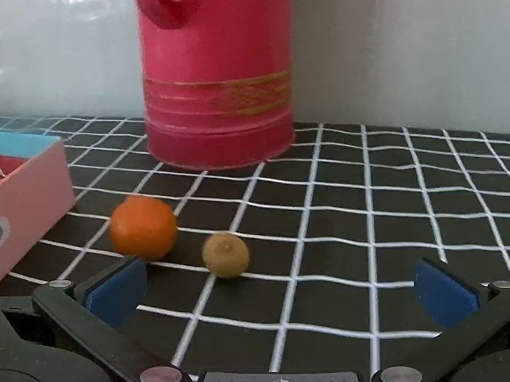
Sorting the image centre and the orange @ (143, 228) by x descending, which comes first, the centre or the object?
the centre
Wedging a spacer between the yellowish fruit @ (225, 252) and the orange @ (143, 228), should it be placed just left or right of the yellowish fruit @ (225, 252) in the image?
left
